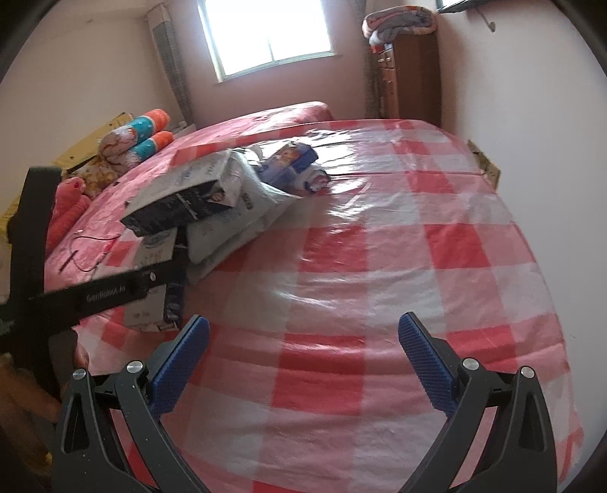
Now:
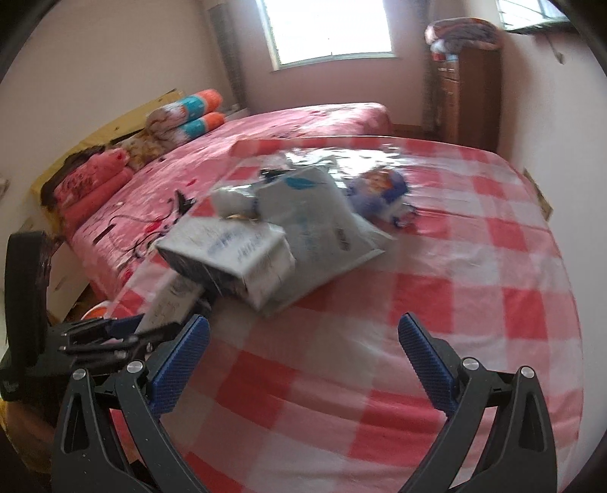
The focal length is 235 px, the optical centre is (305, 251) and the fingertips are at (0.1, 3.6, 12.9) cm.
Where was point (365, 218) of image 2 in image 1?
[275, 186]
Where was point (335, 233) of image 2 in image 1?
[242, 197]
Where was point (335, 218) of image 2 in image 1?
[242, 186]
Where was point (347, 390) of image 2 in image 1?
[262, 336]
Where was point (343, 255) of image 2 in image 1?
[248, 213]
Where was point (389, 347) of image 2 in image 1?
[301, 292]
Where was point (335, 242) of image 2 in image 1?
[242, 205]
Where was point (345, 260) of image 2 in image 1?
[250, 218]
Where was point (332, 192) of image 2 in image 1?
[238, 166]
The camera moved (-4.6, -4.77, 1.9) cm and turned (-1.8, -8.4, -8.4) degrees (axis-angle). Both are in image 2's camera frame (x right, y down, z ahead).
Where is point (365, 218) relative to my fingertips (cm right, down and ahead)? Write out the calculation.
In image 1: (275, 186)
Lens distortion: small
Corrected for the turn = (275, 186) rotated by (1.8, 8.4, 8.4) degrees = (320, 177)
Shift in x = 320 - 365 = -45 px
Pixels from centre = 320 - 305 = 15 px
Depth = (focal length * move right - pixels from centre * move ahead) / shift = (235 * (-4.6) - 15 * 1.9) / (-45) = (-1081 - 28.5) / (-45) = -1109.5 / (-45) = 24.7 cm
Right of the camera ≈ 6.5 cm
Down from the camera ≈ -3.5 cm
From the fingertips = (right, down, depth) - fingertips = (6.5, -3.5, 24.7) - (0.1, 3.6, 12.9) = (6.4, -7.1, 11.8) cm
Between the fingers? no
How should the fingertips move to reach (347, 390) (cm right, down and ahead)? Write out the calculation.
In image 1: (262, 336)
Lens distortion: too large to triangulate
Depth by eye ≈ 14.7 cm
Right of the camera ≈ 3.1 cm
Down from the camera ≈ 10.1 cm
From the fingertips = (right, down, depth) - fingertips = (3.1, 10.1, 14.7) - (0.1, 3.6, 12.9) = (3.0, 6.5, 1.8) cm
Between the fingers? no
